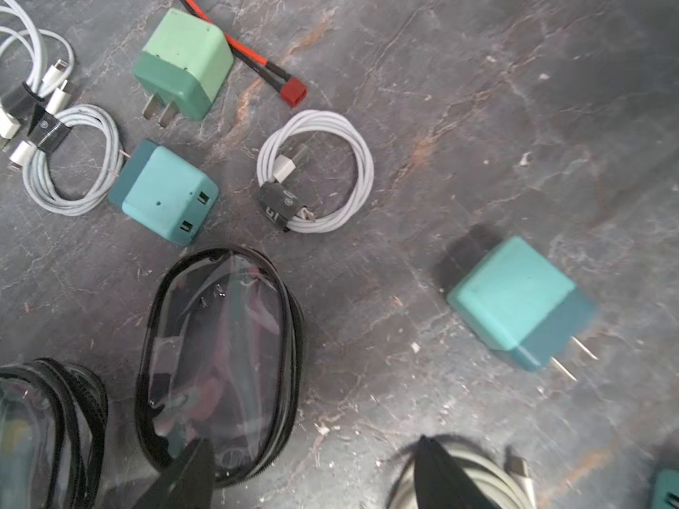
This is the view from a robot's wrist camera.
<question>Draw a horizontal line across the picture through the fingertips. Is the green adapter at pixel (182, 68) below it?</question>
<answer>no</answer>
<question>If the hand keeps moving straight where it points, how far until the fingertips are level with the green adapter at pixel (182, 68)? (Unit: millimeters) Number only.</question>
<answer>152</answer>
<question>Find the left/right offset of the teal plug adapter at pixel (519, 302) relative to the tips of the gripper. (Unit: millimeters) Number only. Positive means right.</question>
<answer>95</answer>
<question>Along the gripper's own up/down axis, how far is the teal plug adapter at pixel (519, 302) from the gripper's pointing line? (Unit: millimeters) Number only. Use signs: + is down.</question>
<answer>-13</answer>
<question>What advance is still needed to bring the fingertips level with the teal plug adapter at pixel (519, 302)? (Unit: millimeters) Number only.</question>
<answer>62</answer>
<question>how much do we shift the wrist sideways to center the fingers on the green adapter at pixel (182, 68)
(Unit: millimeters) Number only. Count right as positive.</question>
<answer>-72</answer>
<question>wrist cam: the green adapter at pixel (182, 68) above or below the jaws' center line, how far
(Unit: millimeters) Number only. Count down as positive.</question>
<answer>-105</answer>
